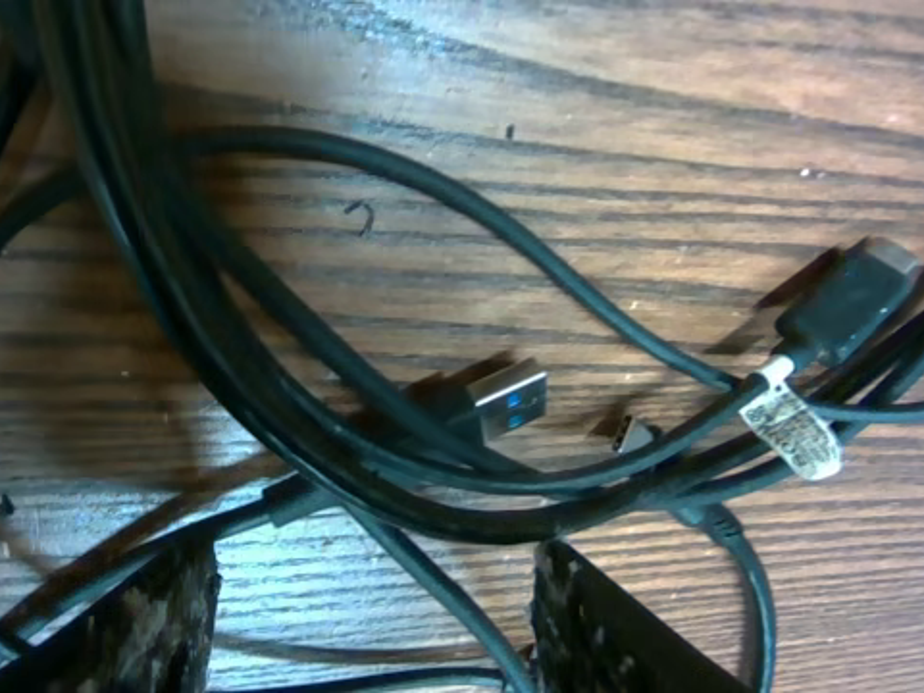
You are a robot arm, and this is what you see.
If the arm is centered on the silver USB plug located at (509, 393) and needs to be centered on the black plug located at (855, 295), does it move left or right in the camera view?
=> right
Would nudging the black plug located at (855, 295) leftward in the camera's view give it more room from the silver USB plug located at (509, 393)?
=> no
